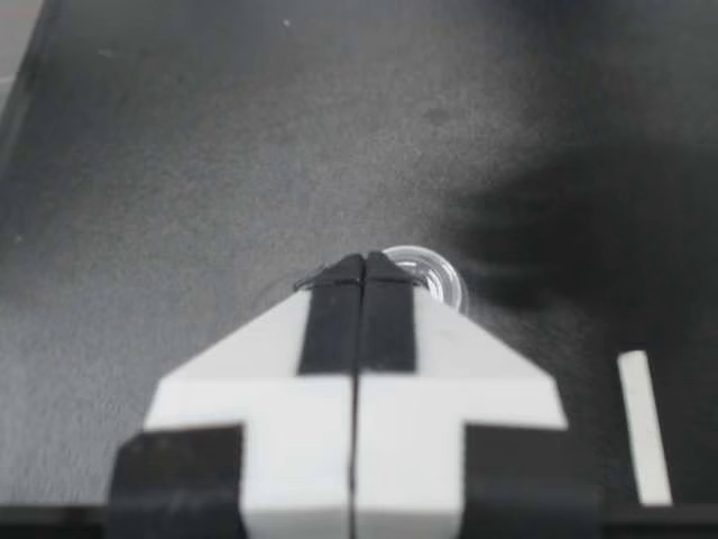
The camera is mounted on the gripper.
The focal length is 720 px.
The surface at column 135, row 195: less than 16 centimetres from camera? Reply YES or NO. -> NO
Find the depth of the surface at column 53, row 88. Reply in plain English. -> About 42.4 centimetres from the camera.
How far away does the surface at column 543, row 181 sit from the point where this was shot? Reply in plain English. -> I'd estimate 31.5 centimetres.
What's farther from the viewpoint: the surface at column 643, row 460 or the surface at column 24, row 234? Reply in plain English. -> The surface at column 24, row 234 is further away.
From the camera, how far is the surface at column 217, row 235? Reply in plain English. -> It's 33.8 centimetres away.
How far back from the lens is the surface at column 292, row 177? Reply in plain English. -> 34.6 centimetres.
